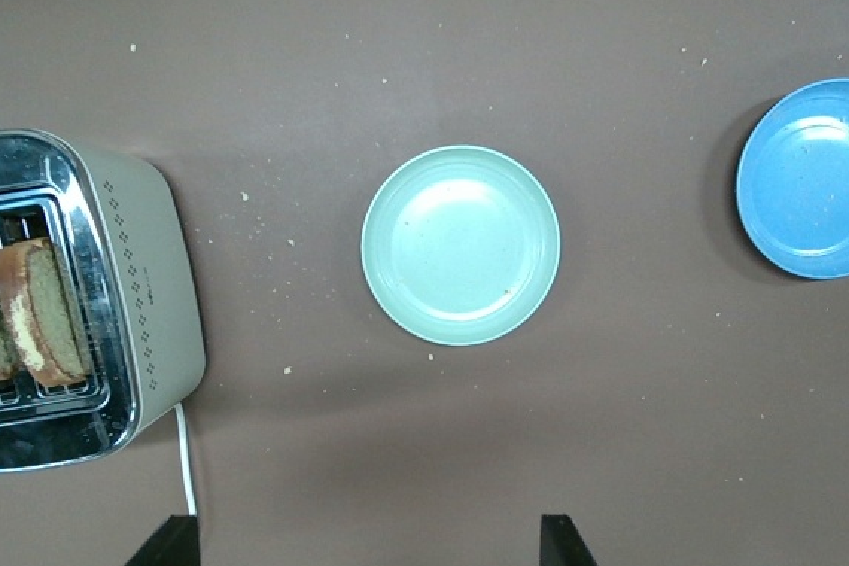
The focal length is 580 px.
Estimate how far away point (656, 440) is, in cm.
63.3
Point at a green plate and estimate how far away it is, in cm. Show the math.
Location: (462, 243)
Edges: (361, 246), (559, 246)
Span in pixels = 559 - 361 = 198 px
True span: about 19.9 cm
Distance from the camera = focal length * true span / span in pixels = 580 * 19.9 / 198 = 58.3 cm
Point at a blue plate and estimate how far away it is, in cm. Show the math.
Location: (813, 177)
Edges: (807, 85), (807, 277)
Span in pixels = 277 - 85 = 192 px
True span: about 19.2 cm
Distance from the camera = focal length * true span / span in pixels = 580 * 19.2 / 192 = 58.0 cm
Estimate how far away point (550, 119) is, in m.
0.58
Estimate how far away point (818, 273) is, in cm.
58.8
